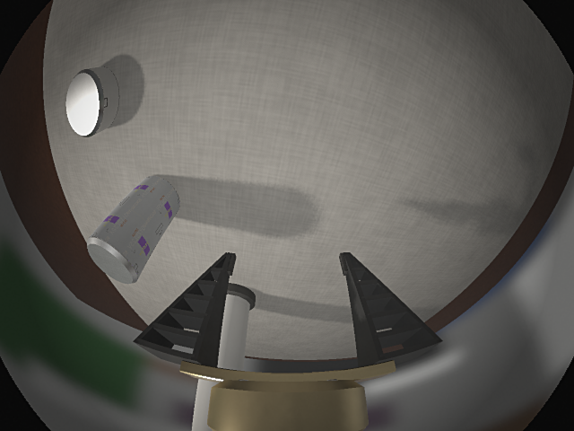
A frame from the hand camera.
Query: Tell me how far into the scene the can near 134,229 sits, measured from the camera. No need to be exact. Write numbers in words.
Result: fifteen centimetres
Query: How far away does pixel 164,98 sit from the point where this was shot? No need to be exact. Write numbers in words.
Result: sixteen centimetres
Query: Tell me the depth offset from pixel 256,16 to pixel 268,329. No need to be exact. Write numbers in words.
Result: thirty-eight centimetres
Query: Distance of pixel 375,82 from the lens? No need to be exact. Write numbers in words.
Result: fifteen centimetres
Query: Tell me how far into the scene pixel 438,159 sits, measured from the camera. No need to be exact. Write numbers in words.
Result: nineteen centimetres
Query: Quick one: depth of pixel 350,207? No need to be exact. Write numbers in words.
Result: twenty-four centimetres
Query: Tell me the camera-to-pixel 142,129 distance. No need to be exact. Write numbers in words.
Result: seventeen centimetres
